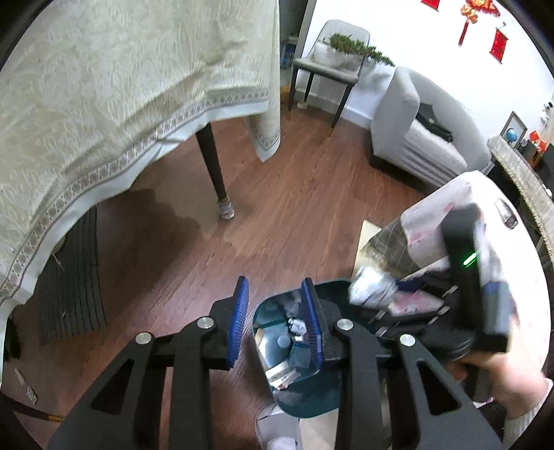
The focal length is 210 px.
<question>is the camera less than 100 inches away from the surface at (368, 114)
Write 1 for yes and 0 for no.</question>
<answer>1</answer>
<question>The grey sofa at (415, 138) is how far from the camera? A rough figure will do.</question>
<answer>Around 34 inches.</answer>
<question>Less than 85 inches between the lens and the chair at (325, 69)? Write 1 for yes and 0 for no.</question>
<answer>1</answer>
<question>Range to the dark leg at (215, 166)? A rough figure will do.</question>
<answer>It's 22 inches away.</answer>
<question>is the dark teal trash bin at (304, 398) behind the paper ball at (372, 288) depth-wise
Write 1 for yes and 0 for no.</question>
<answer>1</answer>
